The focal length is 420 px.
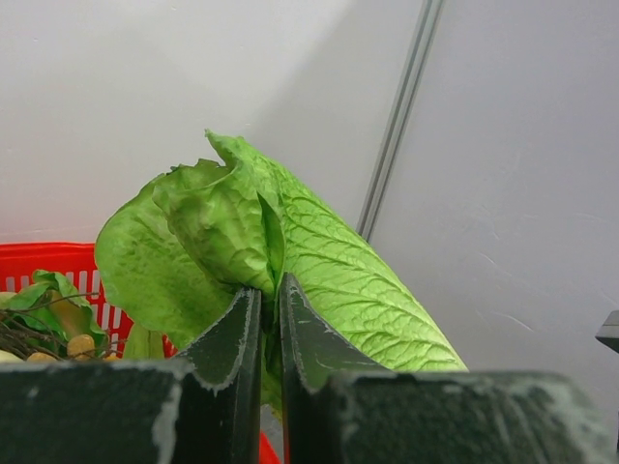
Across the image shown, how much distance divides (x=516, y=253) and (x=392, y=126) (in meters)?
0.346

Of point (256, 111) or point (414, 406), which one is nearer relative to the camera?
point (414, 406)

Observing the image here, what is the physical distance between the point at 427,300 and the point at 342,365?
33.28 inches

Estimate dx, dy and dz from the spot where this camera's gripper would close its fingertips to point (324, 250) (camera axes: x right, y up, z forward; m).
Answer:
(0.019, 0.012, 0.016)

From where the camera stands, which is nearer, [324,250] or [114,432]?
[114,432]

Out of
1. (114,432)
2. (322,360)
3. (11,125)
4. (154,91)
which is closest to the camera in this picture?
(114,432)

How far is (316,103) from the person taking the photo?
2.428 feet

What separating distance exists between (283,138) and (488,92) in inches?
14.53

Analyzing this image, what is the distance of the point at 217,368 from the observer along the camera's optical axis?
0.236 ft

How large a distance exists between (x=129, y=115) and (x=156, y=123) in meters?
0.039

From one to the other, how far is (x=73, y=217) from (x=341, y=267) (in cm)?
50.3

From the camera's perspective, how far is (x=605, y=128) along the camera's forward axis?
2.102 feet

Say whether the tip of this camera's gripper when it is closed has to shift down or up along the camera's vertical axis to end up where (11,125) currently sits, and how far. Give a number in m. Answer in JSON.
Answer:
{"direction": "up", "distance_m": 0.142}

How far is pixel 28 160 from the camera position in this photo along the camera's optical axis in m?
0.478

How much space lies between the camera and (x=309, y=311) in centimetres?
10.8

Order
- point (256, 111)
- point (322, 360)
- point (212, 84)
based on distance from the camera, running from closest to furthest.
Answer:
point (322, 360) → point (212, 84) → point (256, 111)

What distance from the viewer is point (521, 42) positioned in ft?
2.327

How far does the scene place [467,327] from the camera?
821 mm

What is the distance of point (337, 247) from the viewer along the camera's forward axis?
0.551 ft

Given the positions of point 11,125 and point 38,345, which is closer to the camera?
point 38,345

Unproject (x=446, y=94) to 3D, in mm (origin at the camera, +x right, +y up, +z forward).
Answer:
(257, 261, 812)

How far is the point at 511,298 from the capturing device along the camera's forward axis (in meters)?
0.761

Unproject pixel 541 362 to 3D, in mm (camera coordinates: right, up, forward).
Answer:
(389, -221, 731)

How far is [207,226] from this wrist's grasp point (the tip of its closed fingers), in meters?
0.039

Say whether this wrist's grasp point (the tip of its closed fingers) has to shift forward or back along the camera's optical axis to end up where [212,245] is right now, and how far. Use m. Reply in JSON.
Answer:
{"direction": "back", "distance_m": 0.027}

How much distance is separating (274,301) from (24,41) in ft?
1.596

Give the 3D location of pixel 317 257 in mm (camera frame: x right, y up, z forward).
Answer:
(3, -10, 161)
